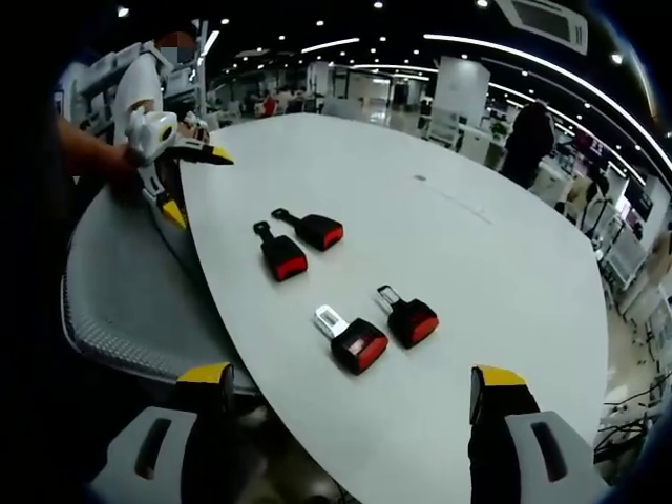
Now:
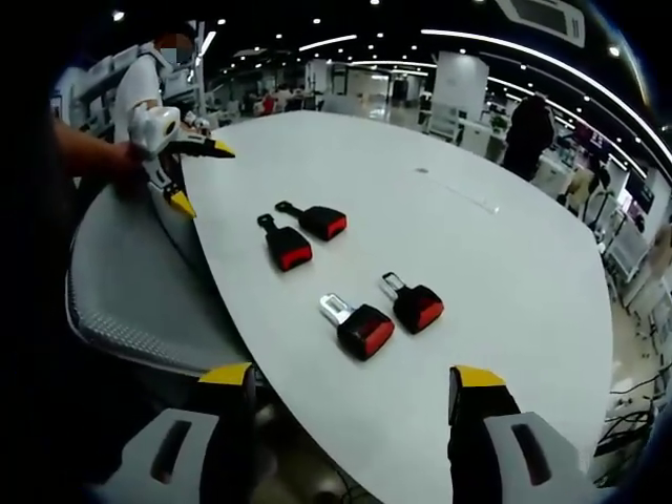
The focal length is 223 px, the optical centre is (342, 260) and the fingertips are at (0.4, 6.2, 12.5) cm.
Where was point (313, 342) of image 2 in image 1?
[307, 355]
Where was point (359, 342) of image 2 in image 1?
[353, 357]
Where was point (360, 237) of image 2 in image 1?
[356, 247]
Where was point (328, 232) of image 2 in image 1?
[324, 242]
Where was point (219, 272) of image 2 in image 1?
[215, 281]
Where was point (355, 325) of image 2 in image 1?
[348, 340]
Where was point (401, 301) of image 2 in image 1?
[396, 315]
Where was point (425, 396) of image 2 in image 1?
[418, 409]
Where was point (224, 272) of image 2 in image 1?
[219, 282]
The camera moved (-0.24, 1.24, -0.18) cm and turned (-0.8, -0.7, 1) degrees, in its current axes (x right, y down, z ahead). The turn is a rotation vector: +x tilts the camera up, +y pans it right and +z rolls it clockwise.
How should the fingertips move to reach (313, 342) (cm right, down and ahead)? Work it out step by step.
Match in image 1: (307, 355)
Lens distortion: too large to triangulate
Estimated depth ≈ 23.9 cm
Right of the camera ≈ -3.3 cm
Down from the camera ≈ 9.3 cm
Offset = (right, down, depth) - fingertips = (-3.3, 9.3, 23.9) - (0.4, 6.2, 12.5) = (-3.7, 3.1, 11.4) cm
If I closed now, would that point be between the fingertips? no
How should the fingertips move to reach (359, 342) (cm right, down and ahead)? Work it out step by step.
Match in image 1: (353, 357)
Lens distortion: too large to triangulate
Estimated depth ≈ 21.7 cm
Right of the camera ≈ 1.7 cm
Down from the camera ≈ 8.4 cm
Offset = (right, down, depth) - fingertips = (1.7, 8.4, 21.7) - (0.4, 6.2, 12.5) = (1.3, 2.2, 9.2) cm
If I closed now, would that point be between the fingertips? no
